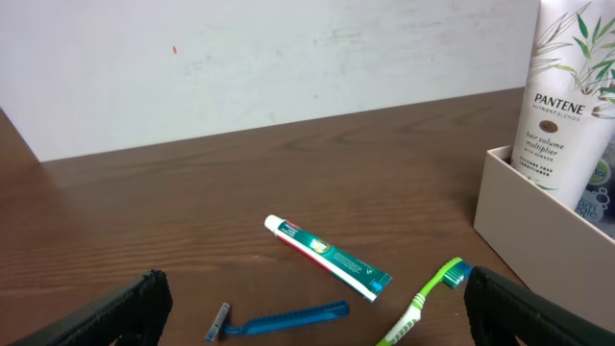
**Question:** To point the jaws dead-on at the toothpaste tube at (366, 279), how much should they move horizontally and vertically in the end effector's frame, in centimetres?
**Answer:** It's 5.1 cm to the right and 13.3 cm down.

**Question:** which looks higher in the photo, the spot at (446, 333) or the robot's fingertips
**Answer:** In the photo, the robot's fingertips appear higher than the spot at (446, 333).

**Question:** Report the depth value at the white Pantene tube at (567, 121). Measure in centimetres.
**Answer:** It's about 21.0 cm away.

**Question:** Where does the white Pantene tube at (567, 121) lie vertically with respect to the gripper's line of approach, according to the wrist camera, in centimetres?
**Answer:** Estimate: 1.2 cm up.

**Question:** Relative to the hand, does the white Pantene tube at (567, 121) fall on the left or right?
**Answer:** Should be right.

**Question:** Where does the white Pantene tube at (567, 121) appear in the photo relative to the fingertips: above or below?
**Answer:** In the photo, the white Pantene tube at (567, 121) is above the fingertips.

